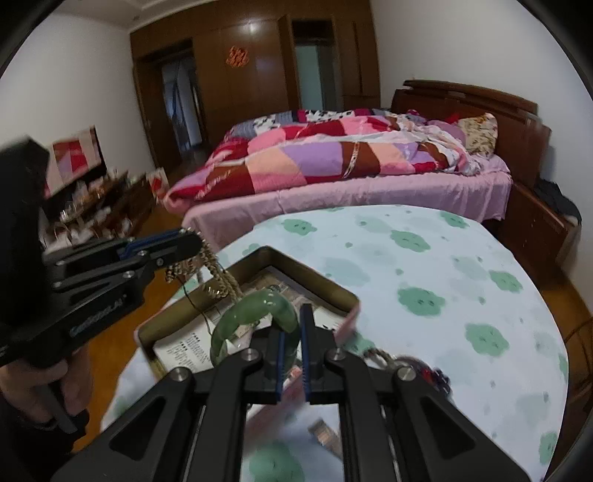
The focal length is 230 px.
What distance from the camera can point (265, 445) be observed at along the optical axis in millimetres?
143

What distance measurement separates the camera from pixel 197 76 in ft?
7.141

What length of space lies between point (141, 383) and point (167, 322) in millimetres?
83

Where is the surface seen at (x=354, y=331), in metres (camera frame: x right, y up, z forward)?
(0.070, -0.085, 0.229)

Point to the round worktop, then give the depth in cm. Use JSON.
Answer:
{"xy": [463, 267], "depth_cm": 26.2}

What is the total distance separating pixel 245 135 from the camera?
1.451 meters

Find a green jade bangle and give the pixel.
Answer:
(255, 315)

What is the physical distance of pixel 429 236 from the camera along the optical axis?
1.057ft

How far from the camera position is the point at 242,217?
839mm

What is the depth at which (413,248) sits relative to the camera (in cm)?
31.1

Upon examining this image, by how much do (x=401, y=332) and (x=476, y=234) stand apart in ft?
0.860

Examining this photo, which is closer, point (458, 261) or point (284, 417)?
point (284, 417)

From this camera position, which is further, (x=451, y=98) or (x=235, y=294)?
(x=451, y=98)

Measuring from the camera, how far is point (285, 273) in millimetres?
291

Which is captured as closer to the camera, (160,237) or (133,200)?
(160,237)

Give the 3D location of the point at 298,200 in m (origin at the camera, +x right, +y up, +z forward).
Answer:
(0.032, 0.197, 0.838)

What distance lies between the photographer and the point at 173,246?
0.136m

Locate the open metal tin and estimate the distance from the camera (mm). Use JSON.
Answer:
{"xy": [333, 293], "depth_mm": 238}

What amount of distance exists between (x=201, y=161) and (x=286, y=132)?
2965 mm

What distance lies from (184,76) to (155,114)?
4.803 feet
